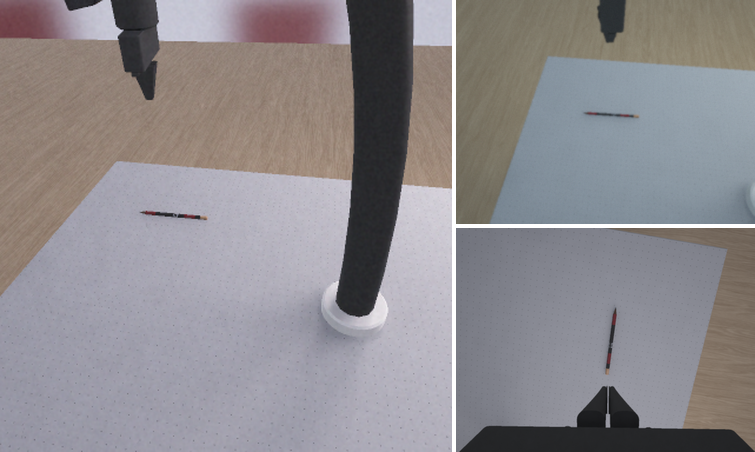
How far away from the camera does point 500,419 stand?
1.310 ft

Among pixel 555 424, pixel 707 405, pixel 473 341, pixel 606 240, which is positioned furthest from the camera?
pixel 707 405

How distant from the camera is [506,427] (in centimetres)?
7.4

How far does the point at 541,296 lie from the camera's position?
0.355 meters

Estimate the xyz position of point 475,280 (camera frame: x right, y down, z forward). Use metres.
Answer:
(-0.249, -0.115, 0.350)

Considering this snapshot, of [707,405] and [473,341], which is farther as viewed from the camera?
[707,405]

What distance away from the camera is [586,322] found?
0.364 meters

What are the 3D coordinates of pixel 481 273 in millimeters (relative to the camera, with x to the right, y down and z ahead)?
(-238, -127, 348)

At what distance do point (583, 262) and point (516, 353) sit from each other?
227 mm

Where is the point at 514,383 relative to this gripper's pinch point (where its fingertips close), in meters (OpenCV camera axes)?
(-0.195, 0.054, 0.251)

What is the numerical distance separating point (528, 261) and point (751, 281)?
1.311 m

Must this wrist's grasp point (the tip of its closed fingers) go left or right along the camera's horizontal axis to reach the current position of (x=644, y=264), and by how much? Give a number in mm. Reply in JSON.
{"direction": "right", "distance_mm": 71}

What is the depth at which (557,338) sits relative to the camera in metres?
0.369

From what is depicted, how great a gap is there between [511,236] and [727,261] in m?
1.220

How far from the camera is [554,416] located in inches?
15.69

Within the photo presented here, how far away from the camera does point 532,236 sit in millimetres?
337

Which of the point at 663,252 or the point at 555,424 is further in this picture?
the point at 555,424

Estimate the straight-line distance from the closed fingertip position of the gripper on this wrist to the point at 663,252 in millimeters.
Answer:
311

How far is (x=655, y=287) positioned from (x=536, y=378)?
306mm

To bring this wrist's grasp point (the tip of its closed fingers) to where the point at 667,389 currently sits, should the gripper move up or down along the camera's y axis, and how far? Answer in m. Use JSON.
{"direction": "down", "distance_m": 0.066}

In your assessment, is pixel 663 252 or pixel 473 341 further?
pixel 473 341

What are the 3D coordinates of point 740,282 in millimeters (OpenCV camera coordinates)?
(831, -351, 1117)

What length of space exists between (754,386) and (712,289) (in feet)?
4.124

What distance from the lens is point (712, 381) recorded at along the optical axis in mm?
1225

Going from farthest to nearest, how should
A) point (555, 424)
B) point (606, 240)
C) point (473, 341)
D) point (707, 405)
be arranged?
point (707, 405), point (555, 424), point (473, 341), point (606, 240)

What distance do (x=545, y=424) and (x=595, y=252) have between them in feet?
1.222

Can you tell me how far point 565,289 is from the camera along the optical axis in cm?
35.3
